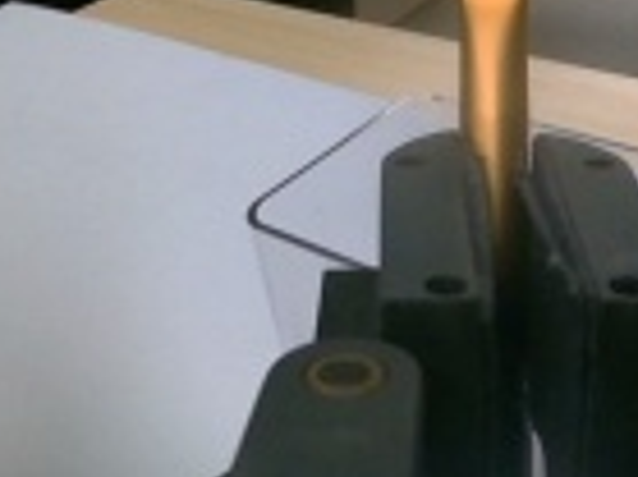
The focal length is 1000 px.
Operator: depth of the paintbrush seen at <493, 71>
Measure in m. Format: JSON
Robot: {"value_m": 0.090}
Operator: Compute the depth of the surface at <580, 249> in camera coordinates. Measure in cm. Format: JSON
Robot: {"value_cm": 7.8}
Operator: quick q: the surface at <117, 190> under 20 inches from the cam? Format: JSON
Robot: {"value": true}
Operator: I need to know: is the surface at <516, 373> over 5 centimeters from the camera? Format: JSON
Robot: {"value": true}
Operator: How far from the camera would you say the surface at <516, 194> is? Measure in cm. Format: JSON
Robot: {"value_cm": 9.0}
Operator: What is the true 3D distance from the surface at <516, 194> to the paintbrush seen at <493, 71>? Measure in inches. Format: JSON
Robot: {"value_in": 0.5}
